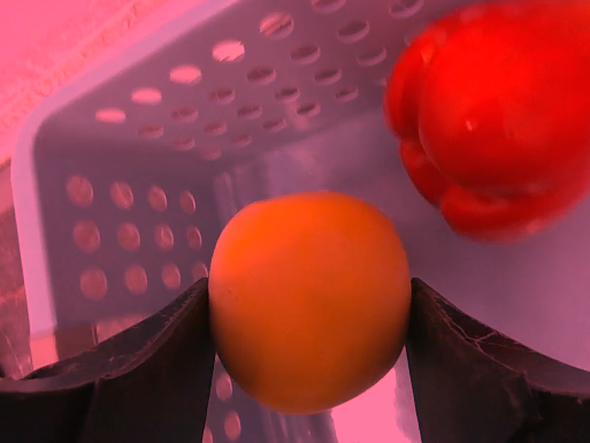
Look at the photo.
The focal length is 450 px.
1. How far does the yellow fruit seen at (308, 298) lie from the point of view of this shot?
109 mm.
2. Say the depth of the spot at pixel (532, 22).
98 mm.
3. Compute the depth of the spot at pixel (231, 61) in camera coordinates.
125 mm.
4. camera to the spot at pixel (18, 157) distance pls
133 mm.
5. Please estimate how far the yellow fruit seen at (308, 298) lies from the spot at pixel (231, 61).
68 mm.
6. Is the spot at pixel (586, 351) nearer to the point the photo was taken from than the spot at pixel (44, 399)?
Nope.
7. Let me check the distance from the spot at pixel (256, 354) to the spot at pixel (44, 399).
64 mm.
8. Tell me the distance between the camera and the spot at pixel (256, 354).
113 mm.
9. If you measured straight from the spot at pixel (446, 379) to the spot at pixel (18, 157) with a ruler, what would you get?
130 mm.
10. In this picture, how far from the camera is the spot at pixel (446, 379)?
97 mm.
